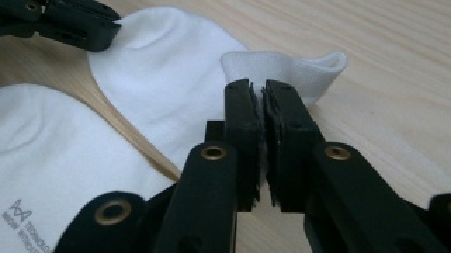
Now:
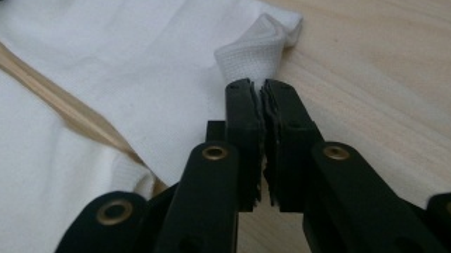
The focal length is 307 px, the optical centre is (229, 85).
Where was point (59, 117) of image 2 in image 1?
[144, 158]
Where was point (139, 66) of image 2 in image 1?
hidden
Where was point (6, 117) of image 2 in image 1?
[98, 152]
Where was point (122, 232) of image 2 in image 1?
on the gripper
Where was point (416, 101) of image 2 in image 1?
[437, 172]
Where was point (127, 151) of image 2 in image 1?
hidden
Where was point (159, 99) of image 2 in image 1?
hidden
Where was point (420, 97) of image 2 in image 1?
[441, 169]
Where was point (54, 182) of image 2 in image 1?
hidden
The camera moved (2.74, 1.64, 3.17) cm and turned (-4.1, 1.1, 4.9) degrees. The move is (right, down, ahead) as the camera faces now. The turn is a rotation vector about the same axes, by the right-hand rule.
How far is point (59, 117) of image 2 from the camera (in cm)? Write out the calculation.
Same point in image 1: (144, 158)
Lens distortion: small
With the camera's turn undone = (144, 158) rotated by (4.1, -1.1, -4.9) degrees = (145, 143)
Parallax in x = 145 - 59 = 86 px
Pixels from centre = 145 - 229 = -84 px
Depth = (focal length * move right - pixels from centre * move ahead) / parallax = (307 * 2.74 - (-84) * 3.17) / 86 = (841.18 - (-266.28)) / 86 = 1107.46 / 86 = 12.9 cm
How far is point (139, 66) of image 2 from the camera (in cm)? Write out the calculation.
Same point in image 1: hidden, so can't triangulate
Estimated depth ~ 12.3 cm
